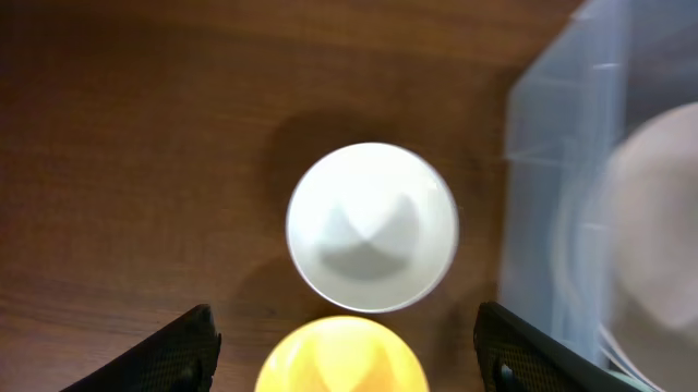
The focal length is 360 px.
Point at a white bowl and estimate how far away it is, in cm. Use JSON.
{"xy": [372, 218], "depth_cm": 30.0}
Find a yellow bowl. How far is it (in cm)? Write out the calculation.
Location: (343, 354)
Opposite edges: (272, 353), (412, 353)
Span in pixels = 412 - 272 = 140 px
Real span ≈ 10.5 cm
Distance from the camera = focal length * real span / span in pixels = 360 * 10.5 / 140 = 27.0 cm
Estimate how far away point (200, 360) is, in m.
0.085
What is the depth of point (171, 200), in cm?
29.4
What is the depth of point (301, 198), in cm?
26.3
